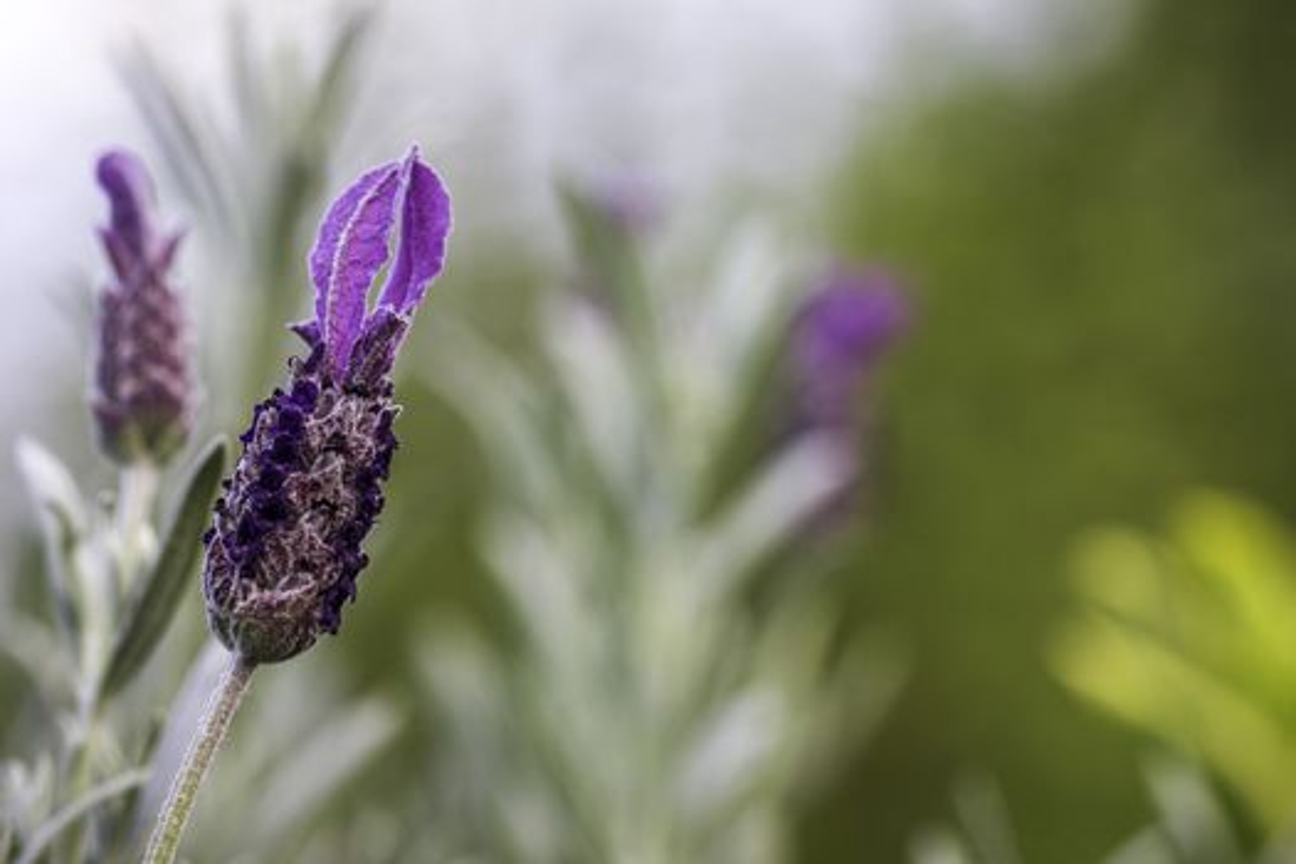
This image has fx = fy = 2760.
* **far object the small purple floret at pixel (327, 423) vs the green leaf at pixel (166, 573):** the green leaf
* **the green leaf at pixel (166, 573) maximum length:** 26mm
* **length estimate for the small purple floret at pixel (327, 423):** 42mm
